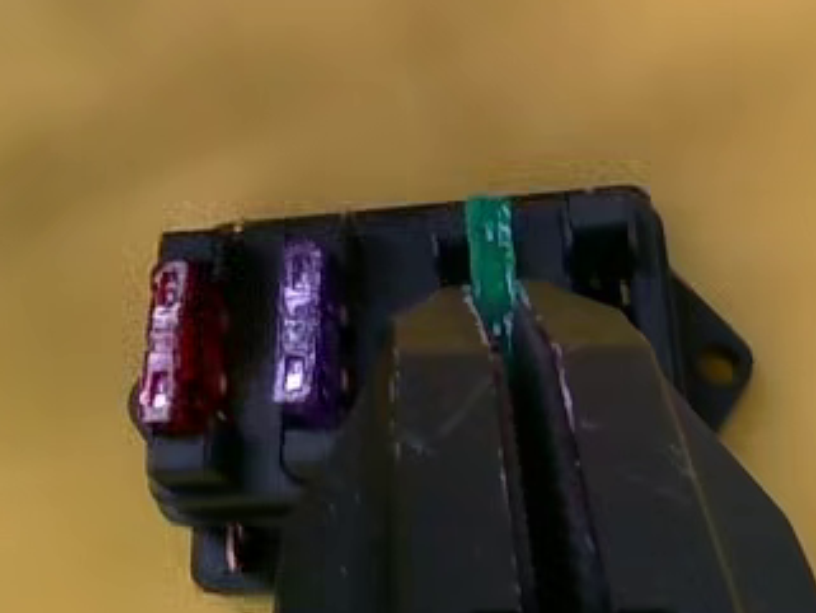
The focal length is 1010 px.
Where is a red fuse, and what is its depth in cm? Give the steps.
Pixel: (184, 375)
Edge pixels: (180, 260), (180, 433)
Size in pixels = 433 − 260 = 173 px
True size ≈ 2.2 cm
Distance from the camera = focal length × true size ÷ size in pixels = 1010 × 2.2 ÷ 173 = 12.8 cm
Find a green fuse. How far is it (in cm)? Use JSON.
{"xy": [489, 217], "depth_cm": 11.4}
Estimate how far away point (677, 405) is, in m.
0.071
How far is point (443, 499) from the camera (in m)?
0.063
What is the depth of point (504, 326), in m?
0.097
